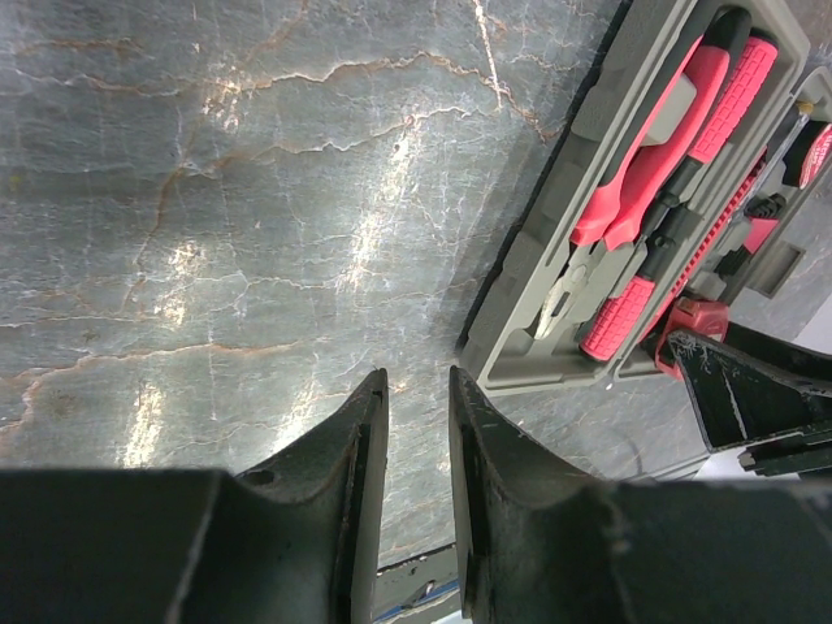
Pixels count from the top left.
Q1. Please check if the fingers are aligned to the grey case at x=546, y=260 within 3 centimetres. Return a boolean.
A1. false

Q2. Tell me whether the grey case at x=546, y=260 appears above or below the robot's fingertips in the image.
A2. above

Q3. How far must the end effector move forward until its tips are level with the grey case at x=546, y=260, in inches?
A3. 2.9

